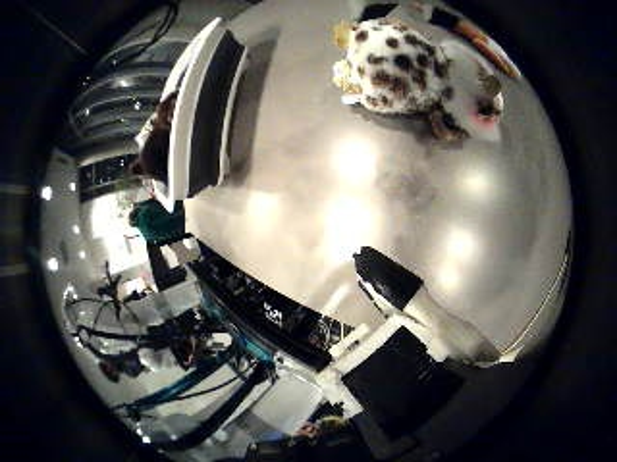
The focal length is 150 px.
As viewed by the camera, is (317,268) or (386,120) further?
(317,268)

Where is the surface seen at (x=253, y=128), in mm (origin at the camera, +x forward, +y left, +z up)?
(207, 88, 168)

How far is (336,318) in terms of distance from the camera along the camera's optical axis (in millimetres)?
207

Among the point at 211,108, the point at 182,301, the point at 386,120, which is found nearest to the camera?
the point at 386,120

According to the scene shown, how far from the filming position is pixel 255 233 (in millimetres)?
258

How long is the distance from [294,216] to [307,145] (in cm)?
9.7

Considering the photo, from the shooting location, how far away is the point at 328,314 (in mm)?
213

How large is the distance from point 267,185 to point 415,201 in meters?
0.199

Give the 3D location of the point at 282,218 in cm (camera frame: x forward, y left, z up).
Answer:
(21.6, 3.5, 1.4)

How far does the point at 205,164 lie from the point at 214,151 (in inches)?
1.22

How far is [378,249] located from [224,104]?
1.074 feet

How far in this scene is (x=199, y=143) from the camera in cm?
17.0

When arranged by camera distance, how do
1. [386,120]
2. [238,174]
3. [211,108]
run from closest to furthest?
[386,120], [211,108], [238,174]

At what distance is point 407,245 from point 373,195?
66 mm

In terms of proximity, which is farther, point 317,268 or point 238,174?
point 238,174

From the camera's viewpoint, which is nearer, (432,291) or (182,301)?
(432,291)

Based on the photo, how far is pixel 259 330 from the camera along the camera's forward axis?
262mm

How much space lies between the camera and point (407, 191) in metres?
0.125

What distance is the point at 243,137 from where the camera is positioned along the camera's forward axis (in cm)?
22.3

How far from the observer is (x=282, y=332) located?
267 millimetres

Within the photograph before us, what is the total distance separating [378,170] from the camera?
135 millimetres

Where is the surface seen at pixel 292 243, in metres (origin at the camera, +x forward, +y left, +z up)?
(0.217, 0.021, -0.024)

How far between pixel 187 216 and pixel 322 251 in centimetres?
56.8
